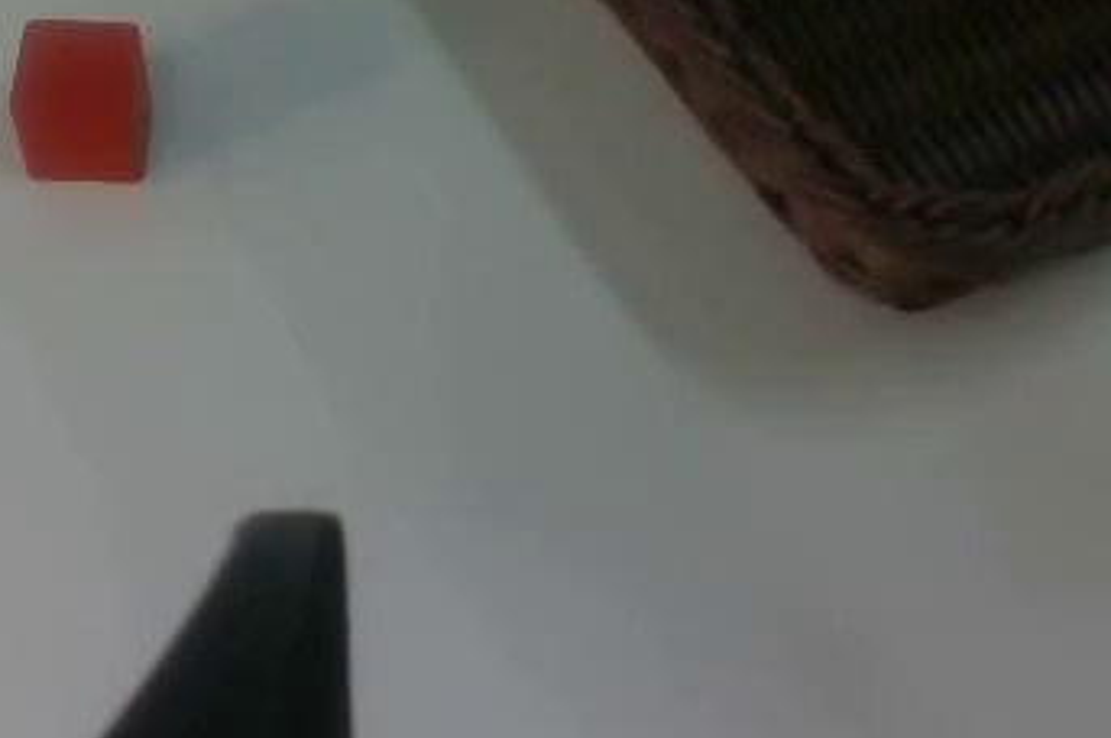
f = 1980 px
Someone sharing the camera's viewpoint is told to glance toward the red block at (x=82, y=98). With 12 o'clock straight ahead, should they glance nearer 9 o'clock or 3 o'clock? 9 o'clock
If a crop mistakenly cut the part of the basket at (x=983, y=46) out of the photo, which half was removed, right or left? right
After a vertical flip of this frame, where would the basket at (x=983, y=46) appear: left or right? right
